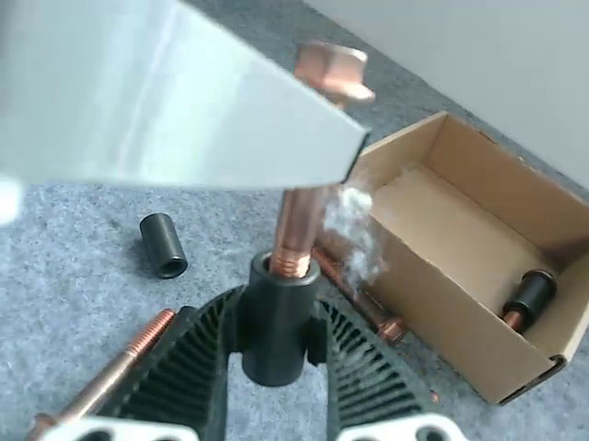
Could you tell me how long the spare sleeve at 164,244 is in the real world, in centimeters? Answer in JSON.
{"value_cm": 3.8}
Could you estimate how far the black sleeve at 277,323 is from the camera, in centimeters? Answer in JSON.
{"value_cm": 10.5}
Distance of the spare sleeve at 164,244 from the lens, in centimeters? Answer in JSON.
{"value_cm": 22.1}
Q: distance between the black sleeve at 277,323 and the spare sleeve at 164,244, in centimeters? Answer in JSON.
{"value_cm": 13.5}
